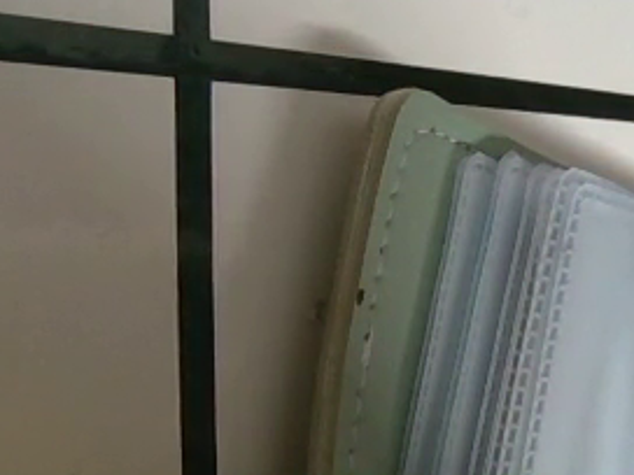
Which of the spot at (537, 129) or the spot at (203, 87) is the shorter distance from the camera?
The spot at (203, 87)
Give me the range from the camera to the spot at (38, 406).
Approximately 8.4 cm
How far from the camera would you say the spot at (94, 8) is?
Approximately 8.6 cm
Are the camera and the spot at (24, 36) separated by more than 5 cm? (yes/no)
Yes
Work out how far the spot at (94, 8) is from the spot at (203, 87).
Approximately 1.3 cm
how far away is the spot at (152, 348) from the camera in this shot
Approximately 9.1 cm
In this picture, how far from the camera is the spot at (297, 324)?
Approximately 10.1 cm
